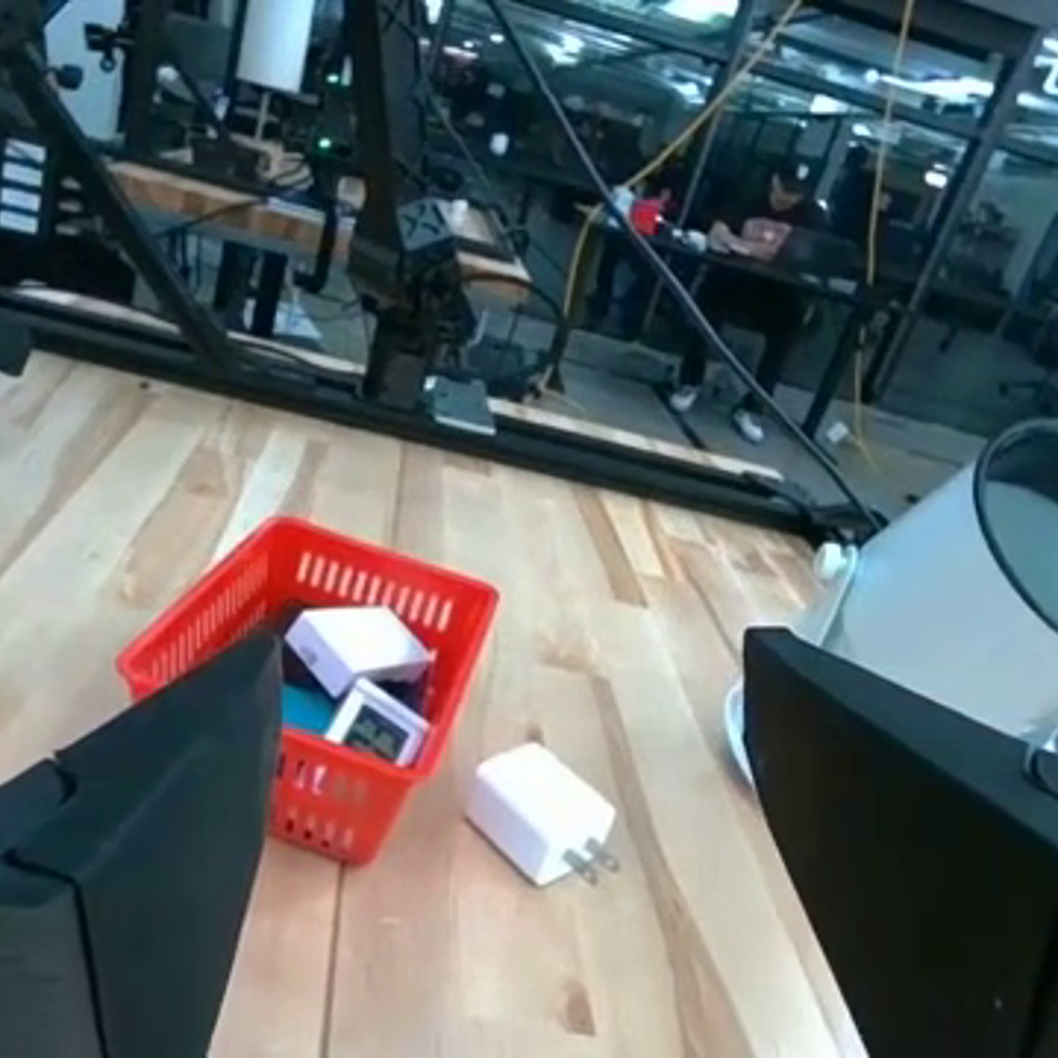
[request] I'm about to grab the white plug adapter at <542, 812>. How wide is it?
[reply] 5.8 centimeters.
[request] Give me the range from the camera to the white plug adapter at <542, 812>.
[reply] 35.5 centimeters.
